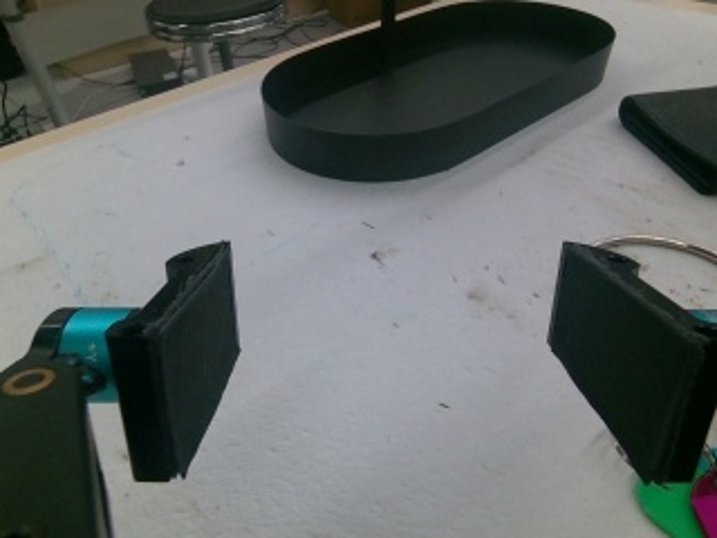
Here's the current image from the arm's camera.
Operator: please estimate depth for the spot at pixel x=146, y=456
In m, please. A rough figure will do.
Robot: 0.07
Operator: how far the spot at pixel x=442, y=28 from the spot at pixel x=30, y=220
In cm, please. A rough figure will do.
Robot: 36
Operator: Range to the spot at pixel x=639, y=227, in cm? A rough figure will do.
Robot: 24
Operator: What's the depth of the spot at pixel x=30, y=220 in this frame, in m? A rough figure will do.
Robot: 0.27
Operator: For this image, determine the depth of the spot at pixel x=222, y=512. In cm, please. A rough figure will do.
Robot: 15
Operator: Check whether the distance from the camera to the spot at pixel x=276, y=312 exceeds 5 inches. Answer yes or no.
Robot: Yes.
